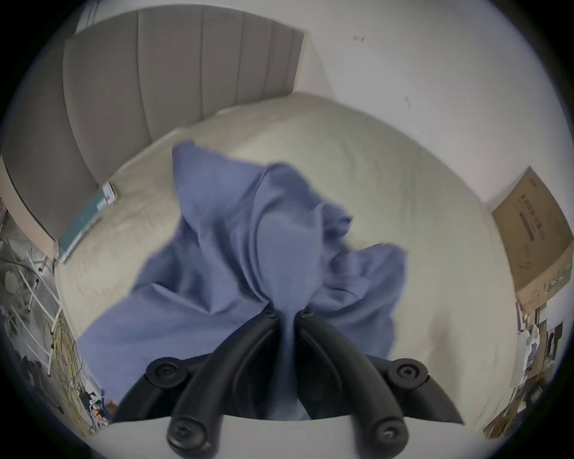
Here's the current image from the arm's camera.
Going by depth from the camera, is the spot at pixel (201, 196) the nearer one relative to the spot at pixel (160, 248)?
no
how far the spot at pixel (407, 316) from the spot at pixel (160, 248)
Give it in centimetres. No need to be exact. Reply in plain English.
The distance separating the spot at pixel (407, 316) and the spot at pixel (160, 248) is roughly 30cm.
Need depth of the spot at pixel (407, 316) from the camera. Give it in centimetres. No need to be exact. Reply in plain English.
Seen from the camera, the spot at pixel (407, 316) lies at a depth of 16cm.
